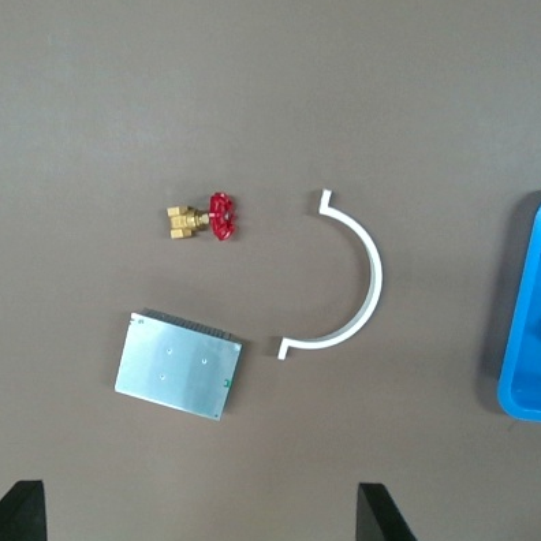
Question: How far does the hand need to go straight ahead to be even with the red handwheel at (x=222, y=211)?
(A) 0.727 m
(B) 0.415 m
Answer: B

